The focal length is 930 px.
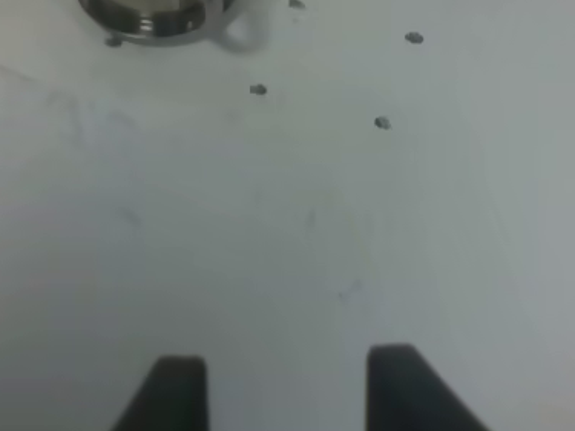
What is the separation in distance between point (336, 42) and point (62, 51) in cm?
15.4

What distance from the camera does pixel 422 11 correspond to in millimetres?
543

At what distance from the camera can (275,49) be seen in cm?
52.0

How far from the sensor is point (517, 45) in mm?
530

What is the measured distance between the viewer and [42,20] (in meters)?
0.53

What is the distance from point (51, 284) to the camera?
0.42 metres

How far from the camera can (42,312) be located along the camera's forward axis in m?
0.42

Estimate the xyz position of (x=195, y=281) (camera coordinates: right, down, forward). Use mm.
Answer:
(-42, 30, 430)

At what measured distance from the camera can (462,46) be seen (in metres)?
0.53

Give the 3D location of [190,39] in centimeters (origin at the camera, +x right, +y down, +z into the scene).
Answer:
(-5.4, -10.0, 52.1)

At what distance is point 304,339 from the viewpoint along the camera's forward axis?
0.41 metres

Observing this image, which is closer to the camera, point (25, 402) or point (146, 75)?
point (25, 402)

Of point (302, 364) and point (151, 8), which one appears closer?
point (302, 364)

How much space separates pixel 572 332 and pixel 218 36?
0.807 ft

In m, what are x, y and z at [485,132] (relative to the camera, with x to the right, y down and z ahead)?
(0.103, -0.043, 0.490)

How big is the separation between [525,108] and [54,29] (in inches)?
10.38

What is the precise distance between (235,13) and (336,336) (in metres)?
0.21

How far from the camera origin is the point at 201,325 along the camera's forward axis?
0.42m

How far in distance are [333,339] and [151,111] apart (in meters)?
0.16

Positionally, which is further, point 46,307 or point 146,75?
point 146,75

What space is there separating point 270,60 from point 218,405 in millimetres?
205
